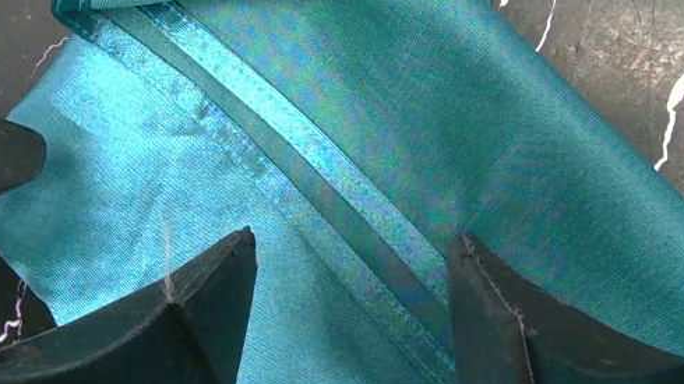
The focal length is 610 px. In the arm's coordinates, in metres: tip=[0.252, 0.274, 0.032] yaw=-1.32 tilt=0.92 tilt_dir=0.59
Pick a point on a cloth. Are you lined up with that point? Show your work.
Cloth: at (296, 91)
Going straight down, the gripper lands at: (361, 240)
Offset right in the picture ~ -0.017 m
Offset up in the picture ~ 0.038 m
Picture right, in the arm's axes = (cos(yaw), sin(yaw)) = (cos(-1.32), sin(-1.32)) = (0.248, -0.969)
Picture up, in the arm's axes = (-sin(yaw), cos(yaw)) = (0.969, 0.248)
Move = offset right * picture right + offset up * picture up = -0.017 * (0.248, -0.969) + 0.038 * (0.969, 0.248) = (0.033, 0.026) m
Goal = tip + move = (0.252, 0.274) + (0.033, 0.026) = (0.285, 0.300) m
Distance to move = sqrt(0.033**2 + 0.026**2) = 0.042 m
Lined up (within 0.02 m)? 0.042 >= 0.02, so no
